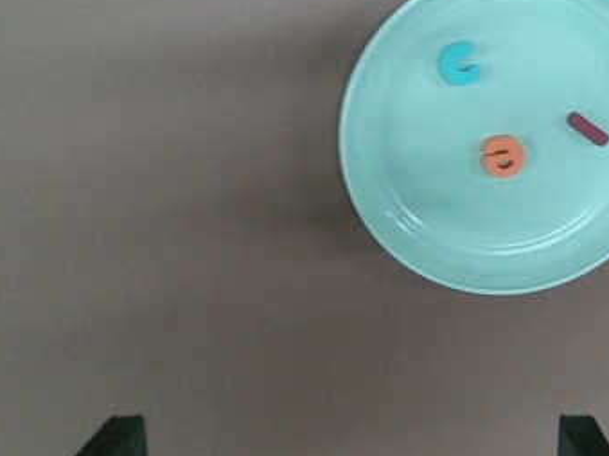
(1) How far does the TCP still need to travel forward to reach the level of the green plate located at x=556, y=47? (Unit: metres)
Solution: Estimated 0.248 metres.
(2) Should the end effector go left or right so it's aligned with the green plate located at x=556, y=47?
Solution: I'd say right.
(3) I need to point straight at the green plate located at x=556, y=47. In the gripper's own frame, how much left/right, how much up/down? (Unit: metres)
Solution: Move 0.100 metres to the right and 0.110 metres up.
